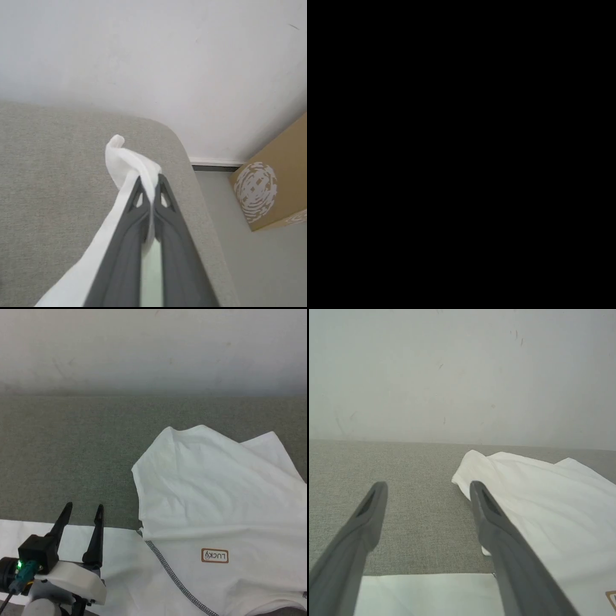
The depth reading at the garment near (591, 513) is twenty-nine centimetres.
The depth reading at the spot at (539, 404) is sixty-one centimetres.
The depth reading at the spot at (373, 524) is eight centimetres.
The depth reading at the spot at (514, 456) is thirty-nine centimetres.
